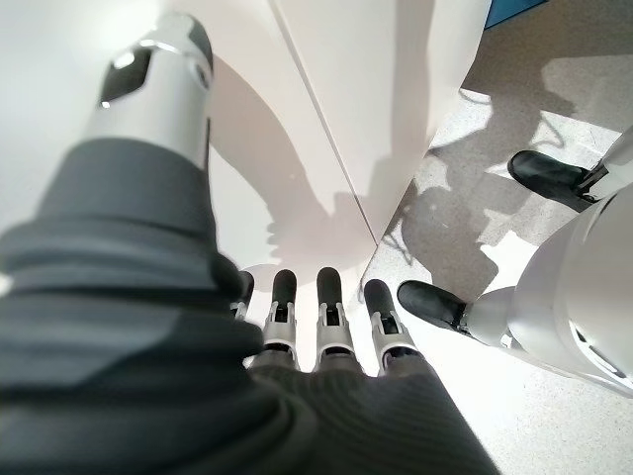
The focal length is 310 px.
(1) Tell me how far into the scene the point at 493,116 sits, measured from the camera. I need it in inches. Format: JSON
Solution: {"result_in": 23.0}
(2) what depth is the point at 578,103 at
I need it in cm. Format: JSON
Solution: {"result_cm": 55.0}
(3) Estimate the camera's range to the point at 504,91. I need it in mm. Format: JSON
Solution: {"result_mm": 589}
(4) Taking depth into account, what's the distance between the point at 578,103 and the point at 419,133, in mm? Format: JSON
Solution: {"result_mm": 355}
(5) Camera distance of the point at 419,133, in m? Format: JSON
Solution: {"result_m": 0.427}
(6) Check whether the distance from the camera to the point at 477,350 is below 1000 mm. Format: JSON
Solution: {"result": true}
